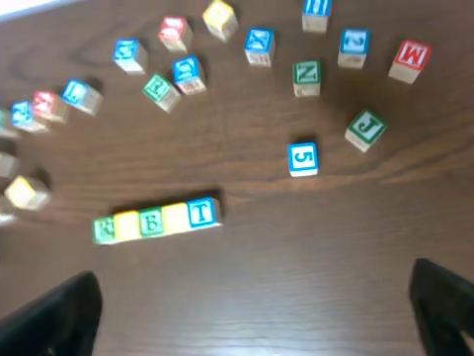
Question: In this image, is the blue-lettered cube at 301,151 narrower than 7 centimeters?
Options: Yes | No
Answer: Yes

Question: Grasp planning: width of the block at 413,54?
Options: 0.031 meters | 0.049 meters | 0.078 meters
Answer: 0.031 meters

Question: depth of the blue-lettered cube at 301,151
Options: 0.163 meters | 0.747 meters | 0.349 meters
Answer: 0.349 meters

